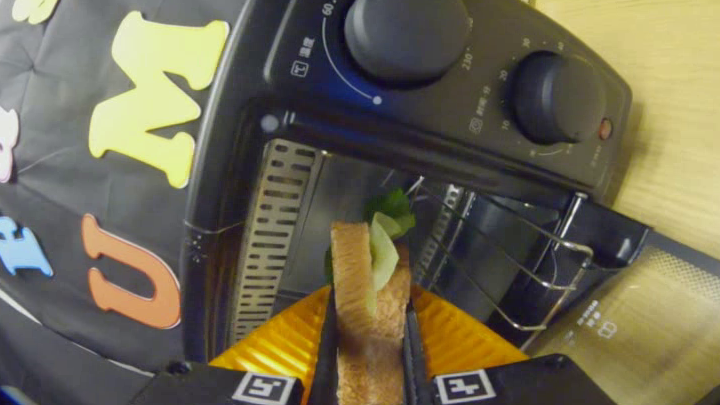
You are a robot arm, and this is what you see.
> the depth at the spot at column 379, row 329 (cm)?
around 11.4 cm
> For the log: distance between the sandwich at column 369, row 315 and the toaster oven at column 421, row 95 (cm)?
around 9.1 cm
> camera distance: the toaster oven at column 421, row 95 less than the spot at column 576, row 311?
yes
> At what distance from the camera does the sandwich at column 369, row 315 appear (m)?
around 0.116 m
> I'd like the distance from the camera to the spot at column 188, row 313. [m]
around 0.119 m
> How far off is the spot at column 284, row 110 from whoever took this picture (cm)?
around 8.9 cm
